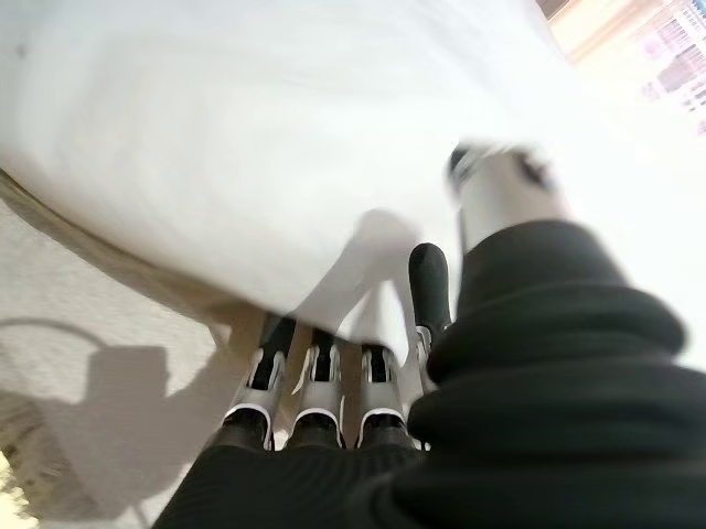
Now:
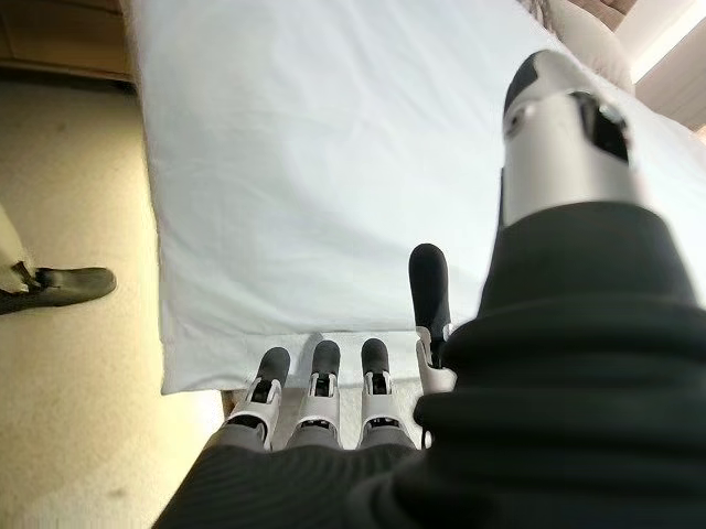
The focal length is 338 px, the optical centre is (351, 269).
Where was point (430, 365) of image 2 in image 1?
on the gripper
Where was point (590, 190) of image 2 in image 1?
on the gripper
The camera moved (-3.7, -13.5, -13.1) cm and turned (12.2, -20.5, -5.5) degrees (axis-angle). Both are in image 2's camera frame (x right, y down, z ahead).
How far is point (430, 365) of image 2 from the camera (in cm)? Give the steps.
Match in image 1: it moves with the camera, so can't triangulate
Depth by eye: about 12.0 cm
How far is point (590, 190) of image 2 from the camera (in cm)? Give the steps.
Match in image 1: it moves with the camera, so can't triangulate
Depth by eye: about 5.5 cm
